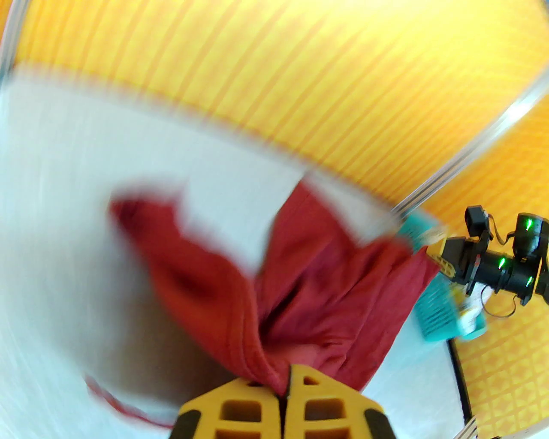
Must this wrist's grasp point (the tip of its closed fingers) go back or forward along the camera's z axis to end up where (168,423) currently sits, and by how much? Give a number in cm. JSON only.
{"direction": "forward", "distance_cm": 12.4}

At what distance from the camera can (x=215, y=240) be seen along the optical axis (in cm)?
38.9

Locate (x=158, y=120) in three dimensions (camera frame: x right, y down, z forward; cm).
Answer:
(-20.8, -19.3, 45.7)

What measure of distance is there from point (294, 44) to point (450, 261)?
459 mm

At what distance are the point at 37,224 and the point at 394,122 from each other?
2.381ft

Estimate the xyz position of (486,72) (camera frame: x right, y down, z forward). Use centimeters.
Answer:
(55.0, -40.3, 48.4)

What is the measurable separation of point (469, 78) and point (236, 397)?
0.788 metres

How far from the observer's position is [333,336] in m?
0.358

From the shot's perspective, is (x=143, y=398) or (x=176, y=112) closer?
(x=143, y=398)

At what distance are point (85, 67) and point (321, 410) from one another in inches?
23.99

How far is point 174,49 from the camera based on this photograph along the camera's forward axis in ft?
1.357

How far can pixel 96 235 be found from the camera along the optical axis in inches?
11.21

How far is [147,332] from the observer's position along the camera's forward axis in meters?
0.263

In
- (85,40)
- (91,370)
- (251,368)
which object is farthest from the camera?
(85,40)

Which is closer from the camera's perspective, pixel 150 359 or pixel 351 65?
pixel 150 359

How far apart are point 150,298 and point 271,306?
15.2cm

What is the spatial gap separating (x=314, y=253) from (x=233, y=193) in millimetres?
161

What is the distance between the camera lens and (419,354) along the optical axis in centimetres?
49.4

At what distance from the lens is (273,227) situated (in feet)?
1.556

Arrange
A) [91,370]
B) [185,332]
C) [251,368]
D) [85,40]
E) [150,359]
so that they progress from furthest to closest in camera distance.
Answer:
[85,40] > [185,332] > [150,359] > [91,370] > [251,368]

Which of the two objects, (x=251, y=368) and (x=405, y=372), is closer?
(x=251, y=368)

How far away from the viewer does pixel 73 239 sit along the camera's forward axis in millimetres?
263

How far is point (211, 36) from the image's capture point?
0.409m

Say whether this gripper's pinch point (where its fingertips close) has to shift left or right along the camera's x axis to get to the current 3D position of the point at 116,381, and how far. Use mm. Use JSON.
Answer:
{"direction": "left", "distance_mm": 146}

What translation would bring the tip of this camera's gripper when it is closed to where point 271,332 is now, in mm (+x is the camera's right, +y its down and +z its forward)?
(3, 83, 247)

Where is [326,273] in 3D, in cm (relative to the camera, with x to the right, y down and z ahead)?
(8.2, 7.0, 43.9)

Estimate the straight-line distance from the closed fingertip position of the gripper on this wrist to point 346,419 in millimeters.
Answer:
42
